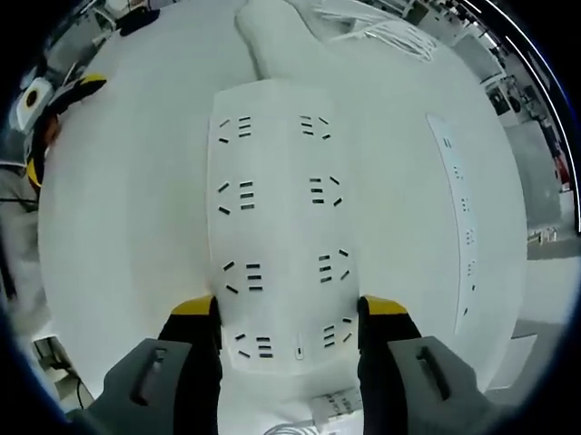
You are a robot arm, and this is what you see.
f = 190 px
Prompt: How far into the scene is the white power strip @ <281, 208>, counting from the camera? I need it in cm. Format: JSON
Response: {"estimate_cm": 11.0}

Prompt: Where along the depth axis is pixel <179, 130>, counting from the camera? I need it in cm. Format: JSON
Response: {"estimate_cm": 12.8}

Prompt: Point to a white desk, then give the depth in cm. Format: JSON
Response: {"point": [127, 227], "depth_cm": 11.7}

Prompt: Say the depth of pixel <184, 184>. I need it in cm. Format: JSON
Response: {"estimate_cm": 12.5}

